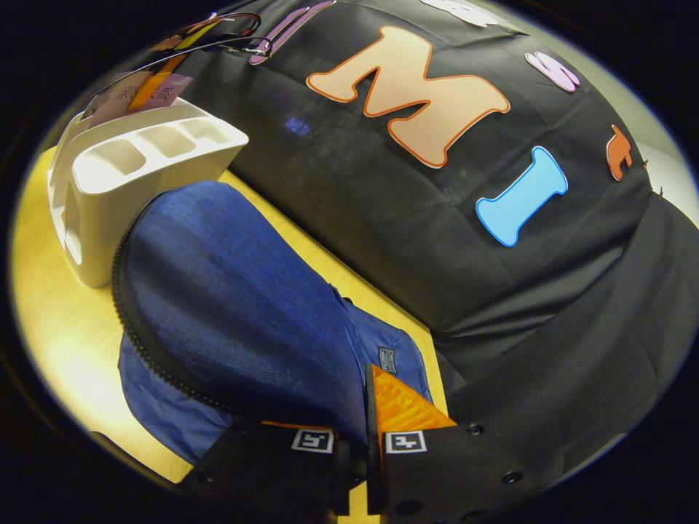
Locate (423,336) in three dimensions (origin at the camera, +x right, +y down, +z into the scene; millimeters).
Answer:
(204, 235, 597)

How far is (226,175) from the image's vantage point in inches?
20.26

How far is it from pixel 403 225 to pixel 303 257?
231 mm

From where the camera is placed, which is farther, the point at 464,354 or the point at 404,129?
the point at 464,354

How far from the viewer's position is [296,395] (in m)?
0.090

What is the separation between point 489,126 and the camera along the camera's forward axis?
0.344 m

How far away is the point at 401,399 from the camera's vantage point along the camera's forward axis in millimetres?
95

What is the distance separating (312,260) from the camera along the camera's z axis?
0.514m

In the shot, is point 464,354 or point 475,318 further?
point 464,354

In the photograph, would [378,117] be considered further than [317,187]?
No

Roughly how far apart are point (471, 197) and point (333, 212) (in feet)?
1.025

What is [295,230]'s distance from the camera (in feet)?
1.826

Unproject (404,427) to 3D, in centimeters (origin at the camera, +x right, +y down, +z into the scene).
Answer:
(2.1, 7.6, 7.0)

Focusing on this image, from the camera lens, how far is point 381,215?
0.503 meters

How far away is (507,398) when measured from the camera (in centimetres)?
52.7

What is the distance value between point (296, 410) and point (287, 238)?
0.464 meters

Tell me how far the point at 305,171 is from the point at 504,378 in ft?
3.118

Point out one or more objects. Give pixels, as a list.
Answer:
- schoolbag (237, 306)
